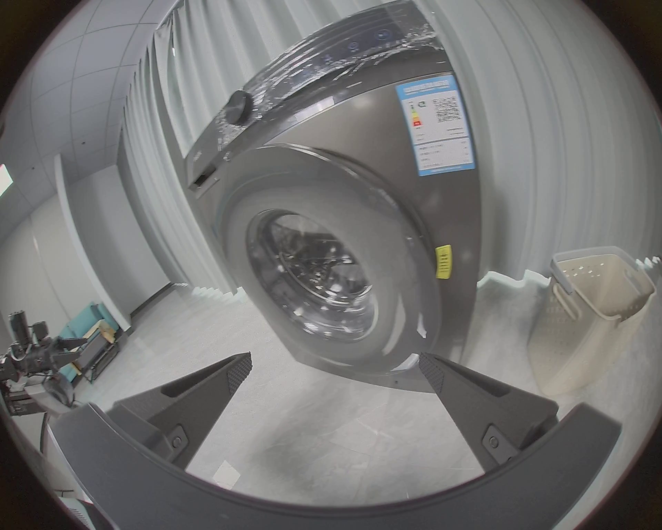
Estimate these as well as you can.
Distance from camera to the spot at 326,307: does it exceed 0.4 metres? Yes
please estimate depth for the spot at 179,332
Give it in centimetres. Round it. 131 centimetres
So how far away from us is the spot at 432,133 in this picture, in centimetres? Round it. 16 centimetres
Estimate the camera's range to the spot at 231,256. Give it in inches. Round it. 17 inches
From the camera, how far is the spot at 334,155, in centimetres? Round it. 22 centimetres
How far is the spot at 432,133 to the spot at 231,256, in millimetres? 488 millimetres
